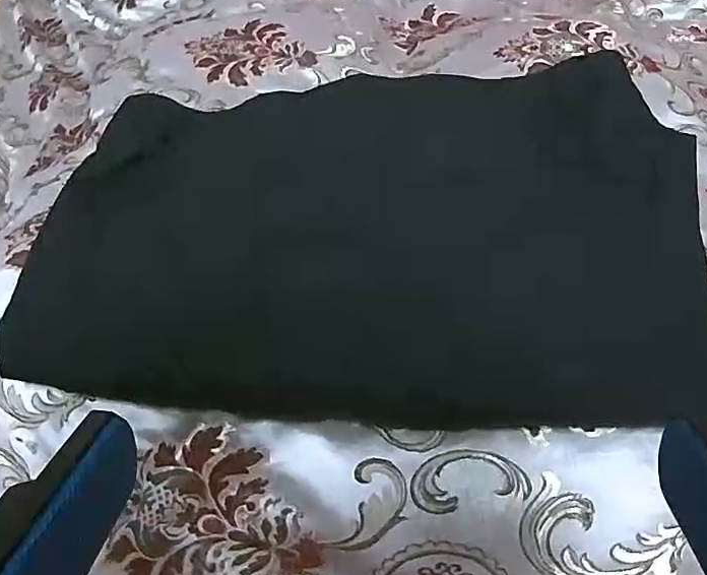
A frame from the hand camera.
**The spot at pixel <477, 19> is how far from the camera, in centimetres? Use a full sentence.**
The camera sees the spot at pixel <477, 19> at a depth of 88.0 cm.

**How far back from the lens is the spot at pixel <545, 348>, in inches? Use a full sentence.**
The spot at pixel <545, 348> is at a depth of 14.6 in.

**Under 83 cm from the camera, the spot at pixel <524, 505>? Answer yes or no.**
yes

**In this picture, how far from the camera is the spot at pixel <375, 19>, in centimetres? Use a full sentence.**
The distance from the camera to the spot at pixel <375, 19> is 90.4 cm.

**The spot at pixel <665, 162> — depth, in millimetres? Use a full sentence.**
The spot at pixel <665, 162> is at a depth of 409 mm.

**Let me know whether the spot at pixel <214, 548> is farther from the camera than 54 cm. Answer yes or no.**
no

